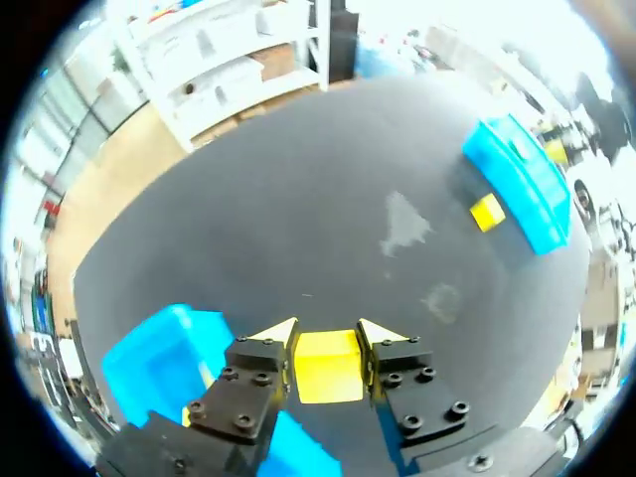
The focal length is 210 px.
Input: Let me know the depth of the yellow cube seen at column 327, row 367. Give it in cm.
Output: Along the camera's viewing axis, the yellow cube seen at column 327, row 367 is 8.9 cm out.
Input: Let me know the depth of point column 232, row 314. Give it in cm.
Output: Along the camera's viewing axis, point column 232, row 314 is 18.6 cm out.
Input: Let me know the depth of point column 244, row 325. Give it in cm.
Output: Along the camera's viewing axis, point column 244, row 325 is 18.3 cm out.
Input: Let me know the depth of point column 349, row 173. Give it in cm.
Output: Along the camera's viewing axis, point column 349, row 173 is 23.8 cm out.
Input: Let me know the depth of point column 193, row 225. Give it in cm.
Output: Along the camera's viewing axis, point column 193, row 225 is 21.3 cm out.
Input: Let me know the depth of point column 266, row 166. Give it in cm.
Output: Along the camera's viewing axis, point column 266, row 166 is 23.8 cm out.
